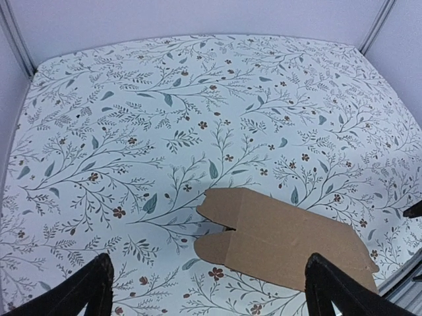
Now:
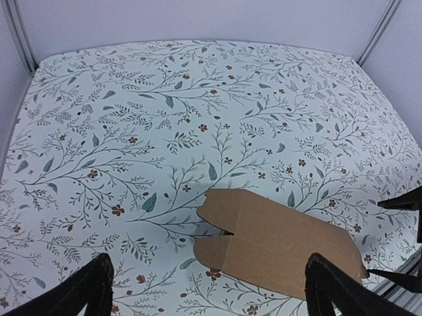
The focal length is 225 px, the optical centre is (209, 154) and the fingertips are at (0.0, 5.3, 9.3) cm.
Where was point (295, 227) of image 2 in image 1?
[298, 223]
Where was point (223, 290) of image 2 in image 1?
[226, 290]
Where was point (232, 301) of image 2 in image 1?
[235, 301]
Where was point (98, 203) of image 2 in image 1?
[99, 206]
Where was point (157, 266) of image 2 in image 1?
[159, 267]
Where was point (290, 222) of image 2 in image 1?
[293, 218]
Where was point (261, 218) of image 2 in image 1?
[263, 215]
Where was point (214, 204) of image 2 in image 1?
[214, 203]
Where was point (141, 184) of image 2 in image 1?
[141, 185]
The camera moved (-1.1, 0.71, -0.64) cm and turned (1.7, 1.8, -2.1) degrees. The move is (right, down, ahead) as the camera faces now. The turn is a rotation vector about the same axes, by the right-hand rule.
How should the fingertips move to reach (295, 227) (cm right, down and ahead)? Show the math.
Match in image 1: (298, 223)
Lens distortion: too large to triangulate
Depth by eye ≈ 25.0 cm
Right of the camera ≈ 10.5 cm
Down from the camera ≈ 8.9 cm
From the fingertips = (right, down, depth) − fingertips = (10.5, 8.9, 25.0) − (0.0, 5.3, 9.3) = (10.5, 3.6, 15.7) cm
Is that point where the fingertips would close? no
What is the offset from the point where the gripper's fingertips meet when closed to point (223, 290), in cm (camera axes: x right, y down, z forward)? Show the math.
Match in image 1: (226, 290)
Lens distortion: too large to triangulate
Depth by eye ≈ 26.5 cm
Right of the camera ≈ 2.0 cm
Down from the camera ≈ 18.4 cm
From the fingertips = (right, down, depth) − fingertips = (2.0, 18.4, 26.5) − (0.0, 5.3, 9.3) = (2.0, 13.1, 17.2) cm
Is that point where the fingertips would close? no
